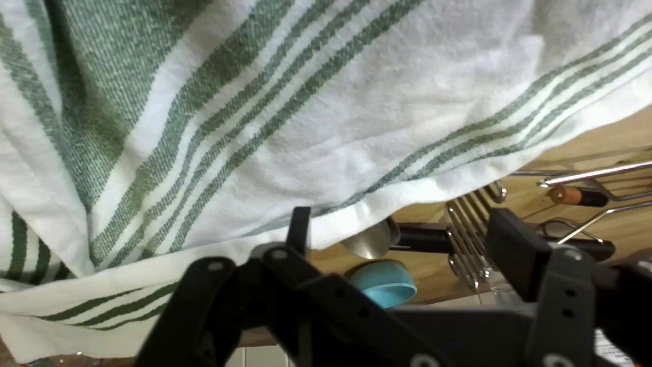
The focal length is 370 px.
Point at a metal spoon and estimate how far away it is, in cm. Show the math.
Pixel: (370, 242)
Edges: (353, 253), (399, 229)
Apparent size = √((399 - 353)² + (253 - 229)²) = 52 px
Real size ≈ 3.8 cm
Depth = focal length · real size / apparent size = 370 · 3.8 / 52 = 27.0 cm
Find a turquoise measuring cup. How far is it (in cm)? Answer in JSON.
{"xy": [381, 282], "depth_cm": 35.5}
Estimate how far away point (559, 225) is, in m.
0.343
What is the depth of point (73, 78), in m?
0.147
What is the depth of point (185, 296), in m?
0.097
